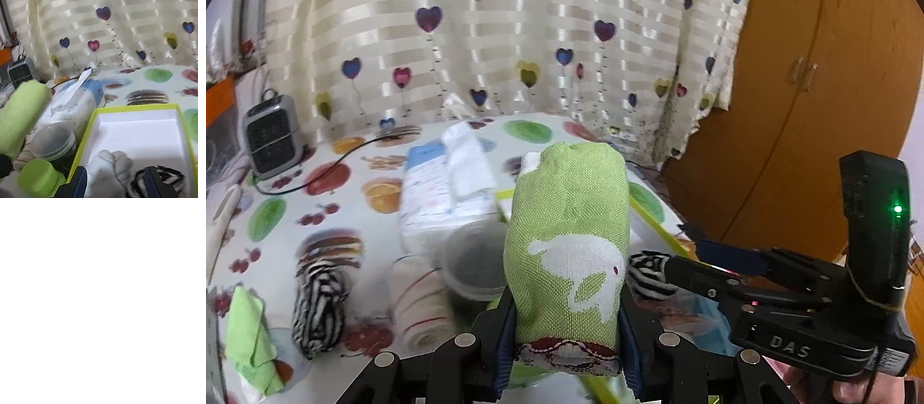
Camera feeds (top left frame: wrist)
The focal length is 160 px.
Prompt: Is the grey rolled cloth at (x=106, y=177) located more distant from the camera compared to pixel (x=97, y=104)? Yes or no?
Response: No.

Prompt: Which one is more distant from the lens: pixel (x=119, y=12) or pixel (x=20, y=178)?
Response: Pixel (x=119, y=12).

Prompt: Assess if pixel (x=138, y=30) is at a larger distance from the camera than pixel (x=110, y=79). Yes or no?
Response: Yes.

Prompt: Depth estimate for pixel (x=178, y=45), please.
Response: 56.7 cm.

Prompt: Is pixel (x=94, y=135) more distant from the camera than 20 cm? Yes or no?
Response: Yes.

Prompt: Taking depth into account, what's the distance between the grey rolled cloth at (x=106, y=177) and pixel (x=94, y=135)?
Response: 12.3 cm.

